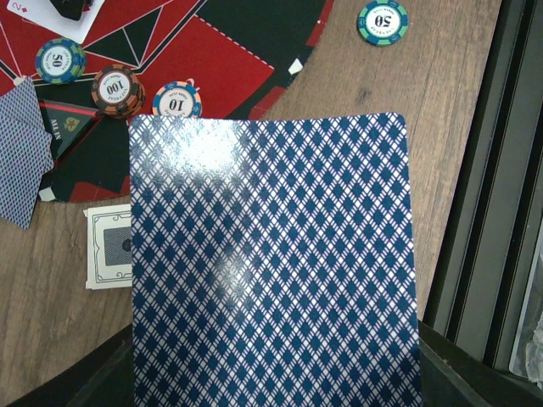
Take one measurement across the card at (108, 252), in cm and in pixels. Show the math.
Physical size ≈ 6.3 cm
Opposite edges: (107, 206), (109, 288)
Size in pixels = √((109 - 107)² + (288 - 206)²) = 82 px
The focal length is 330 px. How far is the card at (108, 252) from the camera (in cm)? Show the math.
Distance from the camera = focal length × physical size / size in pixels = 330 × 6.3 / 82 = 25.4 cm
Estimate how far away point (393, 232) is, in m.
0.071
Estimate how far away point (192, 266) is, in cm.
7.0
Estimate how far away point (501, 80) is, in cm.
26.3
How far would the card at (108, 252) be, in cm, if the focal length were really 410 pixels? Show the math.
Distance from the camera = focal length × physical size / size in pixels = 410 × 6.3 / 82 = 31.5 cm
